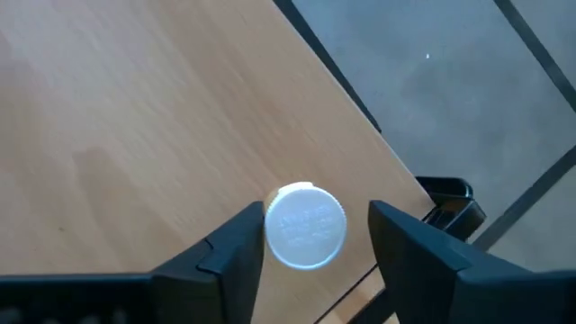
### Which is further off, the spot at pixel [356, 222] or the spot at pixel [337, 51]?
the spot at pixel [337, 51]

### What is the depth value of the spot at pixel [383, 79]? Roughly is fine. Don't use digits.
one hundred twenty-two centimetres

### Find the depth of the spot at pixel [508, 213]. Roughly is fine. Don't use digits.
one hundred thirty centimetres

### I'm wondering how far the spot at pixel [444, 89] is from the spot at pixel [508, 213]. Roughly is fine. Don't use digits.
sixty-three centimetres

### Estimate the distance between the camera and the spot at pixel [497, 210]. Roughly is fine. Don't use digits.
one hundred twenty-nine centimetres

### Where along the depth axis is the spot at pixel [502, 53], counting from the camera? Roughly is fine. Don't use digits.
one hundred thirty-four centimetres

